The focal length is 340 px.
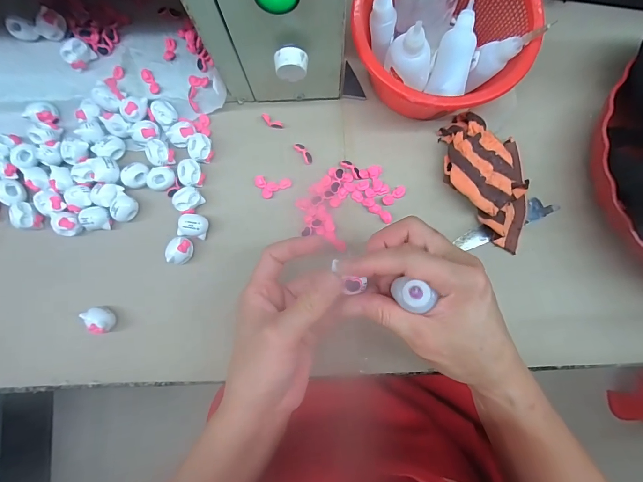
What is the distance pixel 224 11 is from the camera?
232 millimetres

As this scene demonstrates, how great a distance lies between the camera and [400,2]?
0.952 ft

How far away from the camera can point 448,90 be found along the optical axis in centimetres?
29.6

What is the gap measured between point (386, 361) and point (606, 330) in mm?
231

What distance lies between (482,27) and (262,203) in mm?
264

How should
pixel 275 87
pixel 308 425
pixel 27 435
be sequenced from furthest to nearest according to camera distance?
pixel 27 435
pixel 275 87
pixel 308 425

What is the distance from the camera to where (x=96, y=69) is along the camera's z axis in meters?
0.333

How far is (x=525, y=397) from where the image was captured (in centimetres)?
21.8

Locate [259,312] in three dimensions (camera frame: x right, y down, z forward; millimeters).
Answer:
(-43, 49, 235)

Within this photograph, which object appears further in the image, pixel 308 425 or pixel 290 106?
pixel 290 106

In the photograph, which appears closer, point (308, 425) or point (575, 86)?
point (308, 425)

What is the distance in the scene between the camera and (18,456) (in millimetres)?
893

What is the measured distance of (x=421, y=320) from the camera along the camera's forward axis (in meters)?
0.210

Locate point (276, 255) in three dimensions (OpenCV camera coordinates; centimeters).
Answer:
(-3.4, 1.1, 25.7)

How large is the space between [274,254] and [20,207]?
0.249m

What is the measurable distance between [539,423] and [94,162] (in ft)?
1.332

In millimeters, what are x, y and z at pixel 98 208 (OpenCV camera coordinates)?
(-207, -30, 318)

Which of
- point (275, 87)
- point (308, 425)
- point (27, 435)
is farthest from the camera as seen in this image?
point (27, 435)

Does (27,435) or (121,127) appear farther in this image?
(27,435)

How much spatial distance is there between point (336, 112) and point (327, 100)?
15 millimetres

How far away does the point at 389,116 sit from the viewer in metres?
0.344

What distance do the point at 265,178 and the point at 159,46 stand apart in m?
0.164

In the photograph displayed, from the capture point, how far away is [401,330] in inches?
8.47
